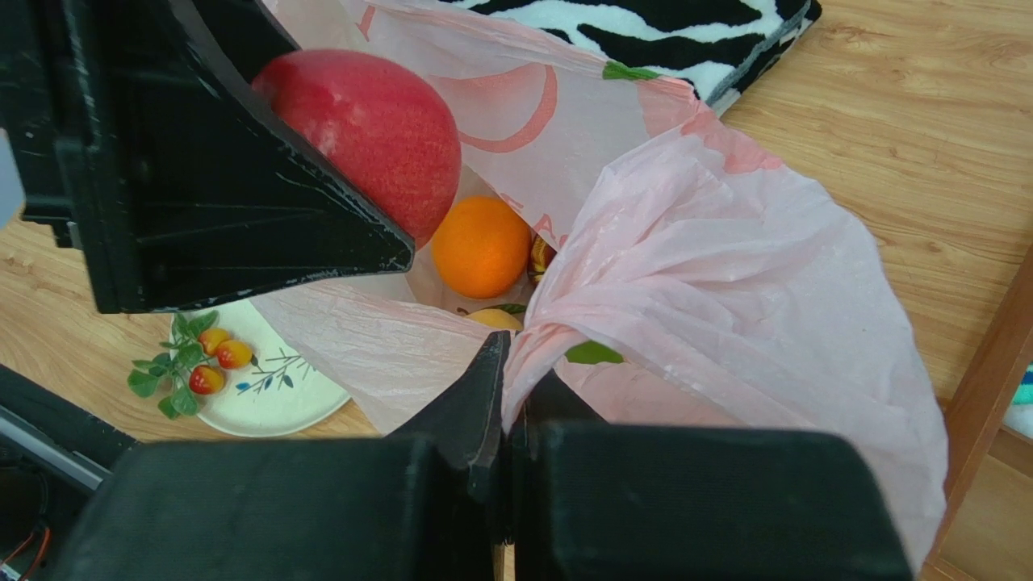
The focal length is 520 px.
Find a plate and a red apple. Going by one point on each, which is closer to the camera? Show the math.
Plate: pixel (278, 398), depth ≈ 42.1 cm
Red apple: pixel (367, 111), depth ≈ 15.4 cm
Depths: 15.4 < 42.1
Closer to the camera: red apple
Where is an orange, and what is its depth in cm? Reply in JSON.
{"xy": [482, 236], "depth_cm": 36.5}
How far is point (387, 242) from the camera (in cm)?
16.4
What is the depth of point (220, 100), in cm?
11.7
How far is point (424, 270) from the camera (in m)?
0.40
